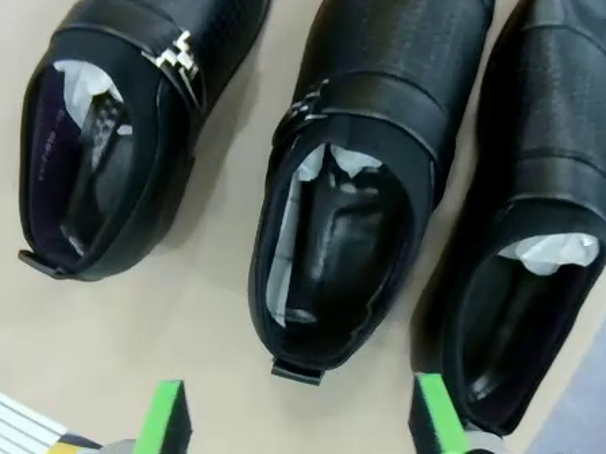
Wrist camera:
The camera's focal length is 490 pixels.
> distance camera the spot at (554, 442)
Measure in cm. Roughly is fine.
Roughly 127 centimetres from the viewpoint.
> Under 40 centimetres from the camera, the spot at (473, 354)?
yep
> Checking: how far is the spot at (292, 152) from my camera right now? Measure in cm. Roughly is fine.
Roughly 20 centimetres from the viewpoint.
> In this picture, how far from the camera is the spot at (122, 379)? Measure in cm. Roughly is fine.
About 33 centimetres.
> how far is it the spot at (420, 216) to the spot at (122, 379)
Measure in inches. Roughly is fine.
approx 10 inches
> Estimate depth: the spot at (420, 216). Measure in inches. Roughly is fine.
Depth: 8 inches.
